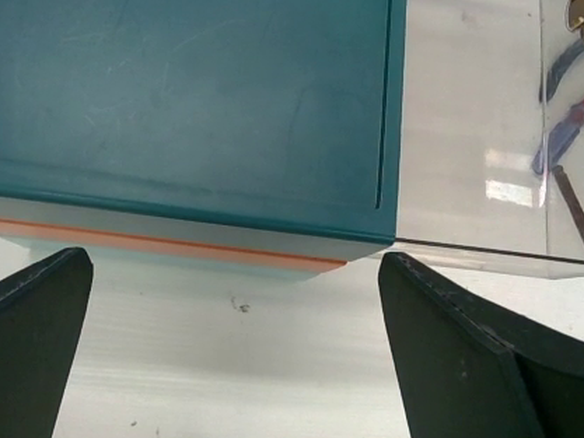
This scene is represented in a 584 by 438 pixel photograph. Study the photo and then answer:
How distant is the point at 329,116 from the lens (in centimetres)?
24.5

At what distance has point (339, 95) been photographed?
248mm

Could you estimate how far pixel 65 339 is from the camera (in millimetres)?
128

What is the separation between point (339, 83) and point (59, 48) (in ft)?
0.411

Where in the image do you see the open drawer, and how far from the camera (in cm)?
(513, 65), 53.7 cm

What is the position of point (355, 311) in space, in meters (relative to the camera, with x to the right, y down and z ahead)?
(0.052, 0.077, 0.466)

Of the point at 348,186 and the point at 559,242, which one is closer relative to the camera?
the point at 348,186

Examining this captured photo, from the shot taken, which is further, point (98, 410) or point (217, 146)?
point (98, 410)

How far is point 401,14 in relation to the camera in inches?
10.30

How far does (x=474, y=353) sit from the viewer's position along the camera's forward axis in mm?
94

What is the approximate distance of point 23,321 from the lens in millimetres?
103

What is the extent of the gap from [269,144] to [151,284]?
0.807ft

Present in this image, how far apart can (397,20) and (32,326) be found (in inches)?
8.56

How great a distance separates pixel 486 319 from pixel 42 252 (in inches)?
16.41

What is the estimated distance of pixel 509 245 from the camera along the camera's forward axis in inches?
19.69

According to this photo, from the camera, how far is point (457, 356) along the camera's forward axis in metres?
0.101

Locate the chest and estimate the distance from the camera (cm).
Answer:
[149, 37], 23.8 cm

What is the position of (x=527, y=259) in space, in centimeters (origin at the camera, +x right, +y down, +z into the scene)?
(11.2, 1.9, 26.9)

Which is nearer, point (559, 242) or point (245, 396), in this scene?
point (245, 396)
